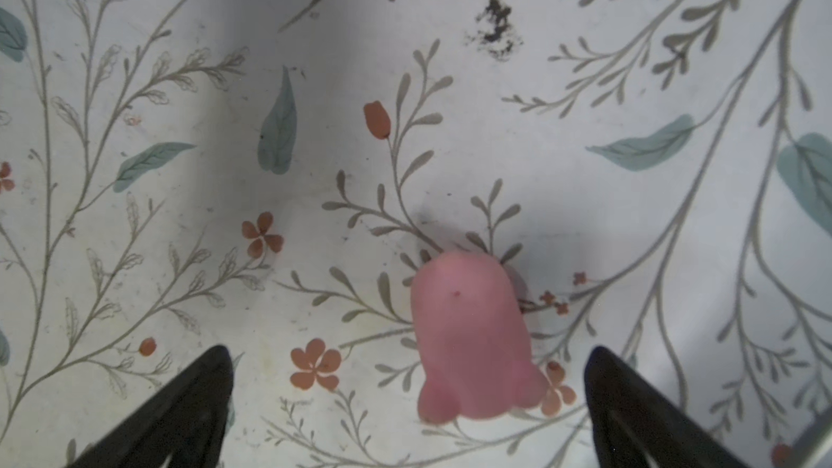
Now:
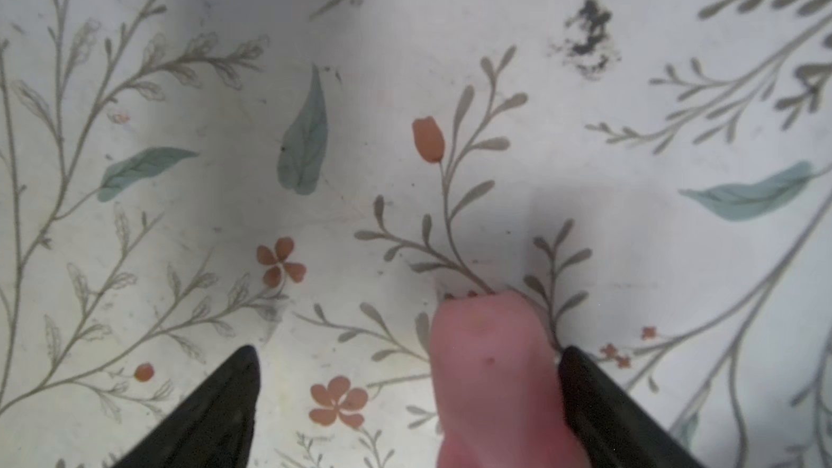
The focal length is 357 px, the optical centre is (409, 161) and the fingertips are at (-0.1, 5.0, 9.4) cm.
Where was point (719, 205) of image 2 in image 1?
[621, 157]
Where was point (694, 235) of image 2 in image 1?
[605, 186]
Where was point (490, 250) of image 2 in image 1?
[436, 211]
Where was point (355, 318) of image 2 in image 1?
[326, 282]
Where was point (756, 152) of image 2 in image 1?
[644, 110]
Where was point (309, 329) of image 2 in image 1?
[288, 295]
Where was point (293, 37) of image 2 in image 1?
[267, 46]
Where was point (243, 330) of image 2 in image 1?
[232, 300]
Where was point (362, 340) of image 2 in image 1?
[333, 302]
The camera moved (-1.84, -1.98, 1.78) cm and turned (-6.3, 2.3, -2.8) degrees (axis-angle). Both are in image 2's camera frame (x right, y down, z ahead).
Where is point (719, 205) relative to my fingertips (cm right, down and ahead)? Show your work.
In image 1: (621, 157)
Lens distortion: small
Corrected for the turn = (621, 157) rotated by (6.3, -2.3, 2.8) degrees = (604, 128)
Shift in x = 604 - 719 = -115 px
Pixels from centre = 604 - 409 = 195 px
Depth = (focal length * move right - pixels from centre * move ahead) / shift = (357 * (-1.84) - 195 * 1.78) / (-115) = (-656.88 - 347.1) / (-115) = -1003.98 / (-115) = 8.7 cm
Right of the camera = (x - centre x) * depth / focal length = (719 - 409) * 8.7 / 357 = 7.6 cm
Down from the camera = (y - centre y) * depth / focal length = (205 - 161) * 8.7 / 357 = 1.1 cm
From the fingertips = (right, down, depth) - fingertips = (7.6, 1.1, 8.7) - (-0.1, 5.0, 9.4) = (7.7, -3.9, -0.7) cm
Between the fingers? no
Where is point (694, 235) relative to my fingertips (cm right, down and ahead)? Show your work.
In image 1: (605, 186)
Lens distortion: small
Corrected for the turn = (605, 186) rotated by (6.3, -2.3, 2.8) degrees = (586, 156)
Shift in x = 586 - 694 = -108 px
Pixels from centre = 586 - 409 = 177 px
Depth = (focal length * move right - pixels from centre * move ahead) / shift = (357 * (-1.84) - 177 * 1.78) / (-108) = (-656.88 - 315.06) / (-108) = -971.94 / (-108) = 9.0 cm
Right of the camera = (x - centre x) * depth / focal length = (694 - 409) * 9.0 / 357 = 7.2 cm
Down from the camera = (y - centre y) * depth / focal length = (235 - 161) * 9.0 / 357 = 1.9 cm
From the fingertips = (right, down, depth) - fingertips = (7.2, 1.9, 9.0) - (-0.1, 5.0, 9.4) = (7.3, -3.1, -0.4) cm
Between the fingers? no
